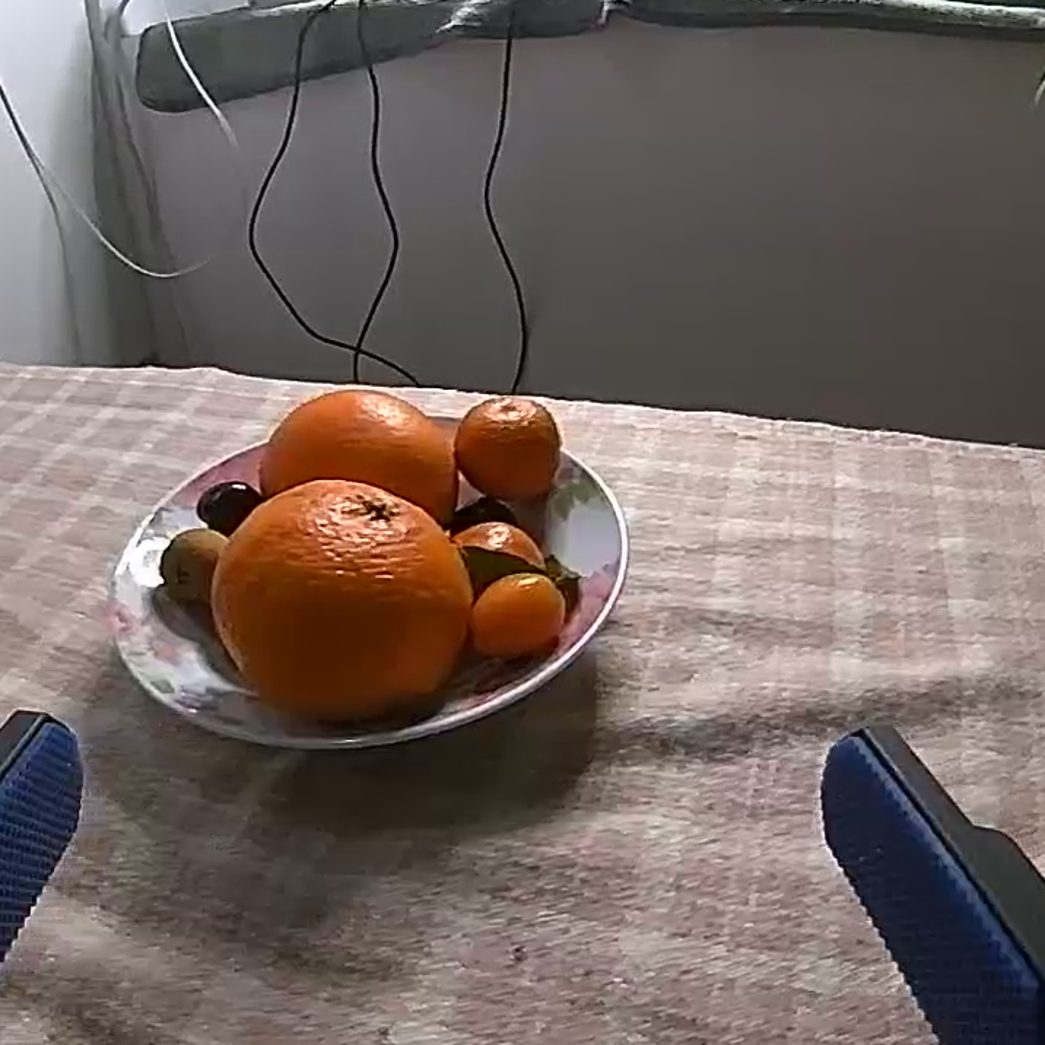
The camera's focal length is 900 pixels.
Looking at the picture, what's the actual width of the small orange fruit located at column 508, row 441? 3.8 centimetres
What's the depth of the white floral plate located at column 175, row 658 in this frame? 27.8 centimetres
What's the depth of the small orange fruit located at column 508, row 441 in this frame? 31.8 centimetres
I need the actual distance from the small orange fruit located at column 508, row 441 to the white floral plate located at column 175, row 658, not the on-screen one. 13.7 centimetres
